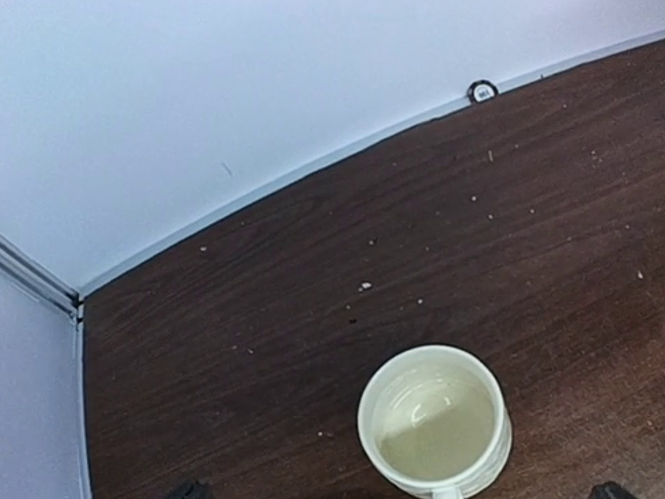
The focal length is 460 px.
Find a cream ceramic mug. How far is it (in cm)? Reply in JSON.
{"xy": [433, 420], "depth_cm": 34.2}
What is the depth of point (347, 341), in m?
0.401
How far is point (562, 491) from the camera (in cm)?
29.8
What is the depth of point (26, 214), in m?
0.425
